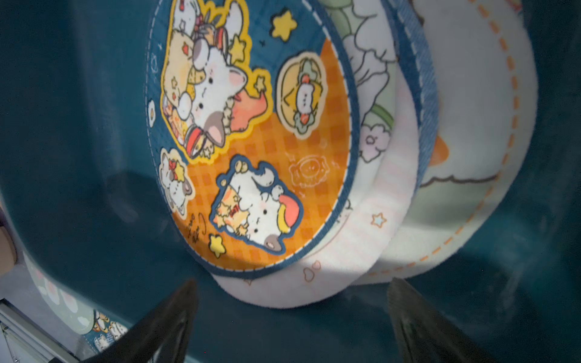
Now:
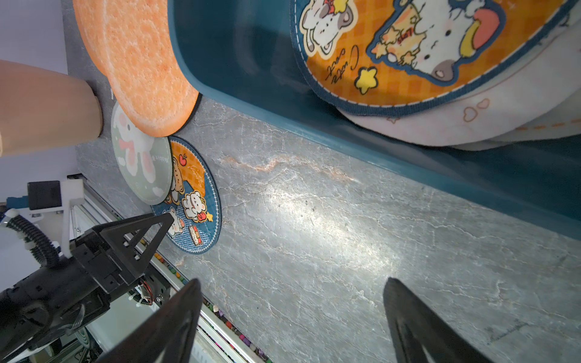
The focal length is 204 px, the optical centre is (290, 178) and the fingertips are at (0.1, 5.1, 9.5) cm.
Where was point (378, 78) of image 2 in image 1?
[225, 245]
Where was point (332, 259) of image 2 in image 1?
out of view
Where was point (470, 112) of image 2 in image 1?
[308, 273]
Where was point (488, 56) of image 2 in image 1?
[301, 232]
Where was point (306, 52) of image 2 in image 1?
[169, 206]
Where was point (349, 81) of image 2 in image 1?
[205, 244]
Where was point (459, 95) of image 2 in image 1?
[293, 262]
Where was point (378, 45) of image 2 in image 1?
[216, 216]
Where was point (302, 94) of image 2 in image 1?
[177, 243]
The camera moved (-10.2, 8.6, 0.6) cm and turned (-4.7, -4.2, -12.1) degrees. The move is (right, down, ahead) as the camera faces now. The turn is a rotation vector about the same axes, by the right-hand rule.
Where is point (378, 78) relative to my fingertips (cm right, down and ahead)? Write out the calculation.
Same point in image 1: (225, 245)
Lens distortion: small
With the camera's turn undone = (225, 245) rotated by (4.7, 4.2, 12.1) degrees = (232, 213)
Disparity in x = 232 - 378 = -146 px
Pixels from centre = 232 - 290 = -58 px
Depth = (focal length * move right - pixels from centre * move ahead) / disparity = (204 * (-10.2) - (-58) * 0.6) / (-146) = (-2080.8 - (-34.8)) / (-146) = -2046 / (-146) = 14.0 cm
Right of the camera ≈ 6.1 cm
Down from the camera ≈ -6.4 cm
Offset = (right, down, depth) - fingertips = (6.1, -6.4, 14.0) - (0.1, 5.1, 9.5) = (6.0, -11.5, 4.5) cm
If I closed now, would that point be between the fingertips? no
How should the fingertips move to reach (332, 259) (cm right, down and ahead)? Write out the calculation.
Same point in image 1: out of view, so can't triangulate
Depth by eye ≈ 21.9 cm
Right of the camera ≈ 4.6 cm
Down from the camera ≈ 8.2 cm
Offset = (right, down, depth) - fingertips = (4.6, 8.2, 21.9) - (0.1, 5.1, 9.5) = (4.5, 3.1, 12.4) cm
If I closed now, would that point be between the fingertips? no
